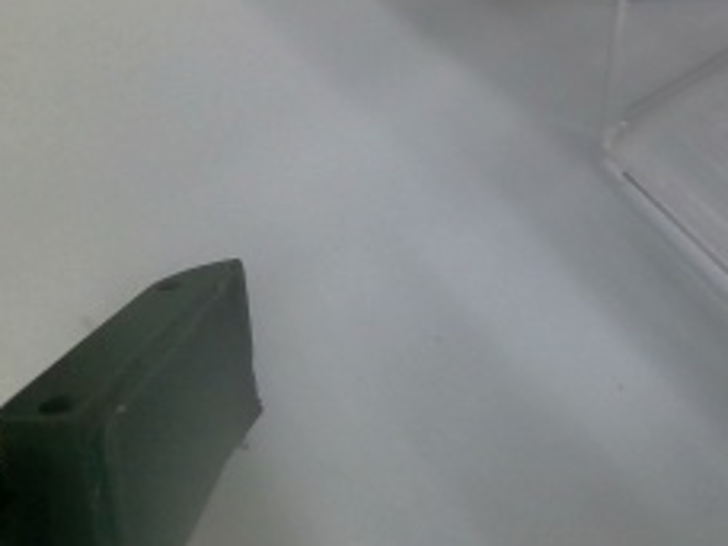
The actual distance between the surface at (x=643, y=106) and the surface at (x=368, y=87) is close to 7.2 cm.
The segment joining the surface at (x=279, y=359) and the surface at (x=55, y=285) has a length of 5.9 cm.
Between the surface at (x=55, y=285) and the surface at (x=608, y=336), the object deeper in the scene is the surface at (x=55, y=285).
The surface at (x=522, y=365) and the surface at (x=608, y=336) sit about 1.9 cm from each other.
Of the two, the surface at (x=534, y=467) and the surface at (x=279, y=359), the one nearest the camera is the surface at (x=534, y=467).
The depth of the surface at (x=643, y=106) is 16.6 cm.
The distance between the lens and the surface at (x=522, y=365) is 13.8 cm.
